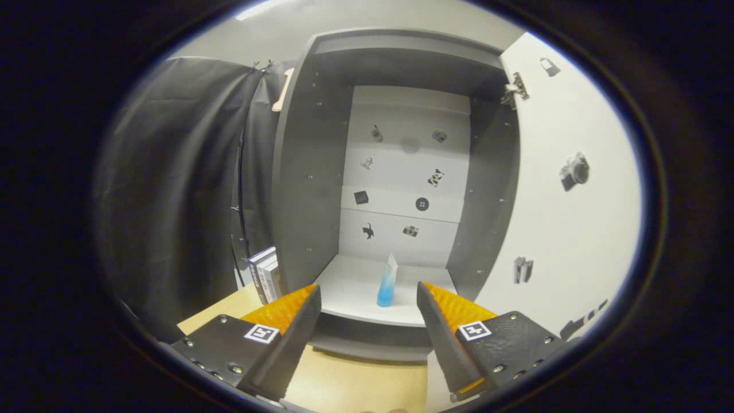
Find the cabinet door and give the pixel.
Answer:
(562, 218)

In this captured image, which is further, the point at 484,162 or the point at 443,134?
the point at 443,134

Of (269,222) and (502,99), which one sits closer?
(502,99)

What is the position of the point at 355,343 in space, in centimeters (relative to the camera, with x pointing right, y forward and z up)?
(-4.1, 38.8, -39.7)

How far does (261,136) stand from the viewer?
2.440ft

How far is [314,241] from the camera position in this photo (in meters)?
0.404

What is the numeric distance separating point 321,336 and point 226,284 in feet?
2.853

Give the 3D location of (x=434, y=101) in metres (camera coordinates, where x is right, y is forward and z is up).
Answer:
(0.190, 0.443, 0.385)

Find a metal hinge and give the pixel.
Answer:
(516, 89)

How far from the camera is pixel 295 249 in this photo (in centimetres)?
32.4

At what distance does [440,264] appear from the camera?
534 mm

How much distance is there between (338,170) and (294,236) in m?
0.254

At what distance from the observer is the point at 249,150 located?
762mm

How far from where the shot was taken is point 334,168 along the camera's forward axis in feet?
1.490

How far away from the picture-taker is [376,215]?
0.541 meters

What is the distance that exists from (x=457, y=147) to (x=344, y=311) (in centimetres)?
54.5

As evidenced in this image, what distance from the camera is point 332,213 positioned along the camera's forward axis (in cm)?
49.0

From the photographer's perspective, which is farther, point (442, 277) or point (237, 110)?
point (237, 110)

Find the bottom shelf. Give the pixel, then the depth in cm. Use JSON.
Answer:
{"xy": [350, 292], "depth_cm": 38.5}

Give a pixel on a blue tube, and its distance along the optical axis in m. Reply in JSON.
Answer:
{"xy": [387, 284], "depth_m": 0.340}

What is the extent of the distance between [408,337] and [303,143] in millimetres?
602
